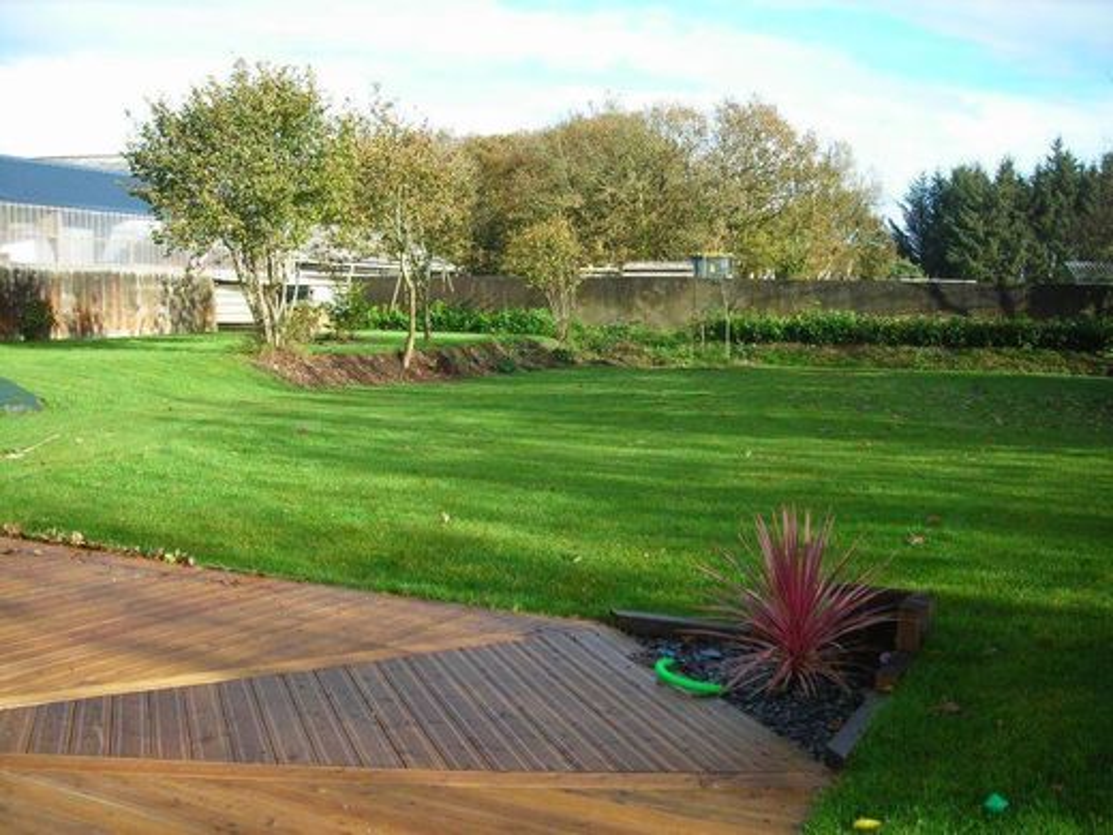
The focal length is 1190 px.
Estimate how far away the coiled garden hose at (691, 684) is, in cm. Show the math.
Edge pixels: (656, 660), (720, 695)
Real span ≈ 29.3 cm
Apparent span = √((720 − 656)² + (695 − 660)²) = 73 px
Depth = focal length × real span / apparent span = 1190 × 29.3 / 73 = 477.6 cm
